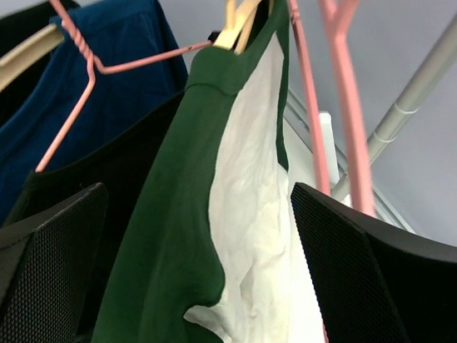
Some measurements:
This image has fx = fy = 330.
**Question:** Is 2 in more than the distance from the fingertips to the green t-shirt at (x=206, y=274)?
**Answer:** no

